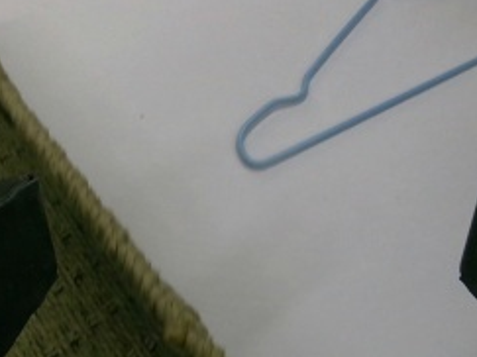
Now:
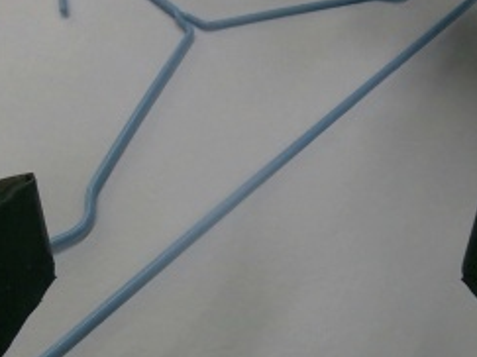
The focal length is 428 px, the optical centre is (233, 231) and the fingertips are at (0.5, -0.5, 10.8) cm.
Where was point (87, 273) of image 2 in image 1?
[302, 121]
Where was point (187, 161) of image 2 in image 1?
[369, 72]
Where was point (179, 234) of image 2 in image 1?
[361, 111]
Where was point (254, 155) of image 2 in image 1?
[415, 76]
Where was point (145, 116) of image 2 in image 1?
[342, 41]
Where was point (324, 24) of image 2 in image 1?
out of view
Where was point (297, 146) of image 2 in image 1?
[447, 75]
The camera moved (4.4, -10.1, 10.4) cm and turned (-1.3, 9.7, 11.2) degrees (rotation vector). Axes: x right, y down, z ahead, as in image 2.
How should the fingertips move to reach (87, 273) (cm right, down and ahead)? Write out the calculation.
In image 1: (302, 121)
Lens distortion: small
Without the rotation = (302, 121) rotated by (1.3, -9.7, -11.2) degrees = (206, 107)
Disparity in y = 107 − 273 = -166 px
Pixels from centre = 107 − 231 = -124 px
Depth = (focal length × move down − pixels from centre × move ahead) ÷ disparity = (428 × (-10.1) − (-124) × 10.4) ÷ (-166) = (-4322.8 − (-1289.6)) ÷ (-166) = -3033.2 ÷ (-166) = 18.3 cm
Right of the camera = (x − centre x) × depth ÷ focal length = (87 − 233) × 18.3 ÷ 428 = -6.2 cm
Down from the camera = (y − centre y) × depth ÷ focal length = (273 − 231) × 18.3 ÷ 428 = 1.8 cm
From the fingertips = (right, down, depth) − fingertips = (-6.2, 1.8, 18.3) − (0.5, -0.5, 10.8) = (-6.7, 2.3, 7.5) cm
Between the fingers? no
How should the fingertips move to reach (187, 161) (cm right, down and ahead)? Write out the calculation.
In image 1: (369, 72)
Lens distortion: small
Without the rotation = (369, 72) rotated by (1.3, -9.7, -11.2) degrees = (261, 50)
Disparity in y = 50 − 161 = -111 px
Pixels from centre = 50 − 231 = -181 px
Depth = (focal length × move down − pixels from centre × move ahead) ÷ disparity = (428 × (-10.1) − (-181) × 10.4) ÷ (-111) = (-4322.8 − (-1882.4)) ÷ (-111) = -2440.4 ÷ (-111) = 22.0 cm
Right of the camera = (x − centre x) × depth ÷ focal length = (187 − 233) × 22.0 ÷ 428 = -2.4 cm
Down from the camera = (y − centre y) × depth ÷ focal length = (161 − 231) × 22.0 ÷ 428 = -3.6 cm
From the fingertips = (right, down, depth) − fingertips = (-2.4, -3.6, 22.0) − (0.5, -0.5, 10.8) = (-2.9, -3.1, 11.2) cm
Between the fingers? no
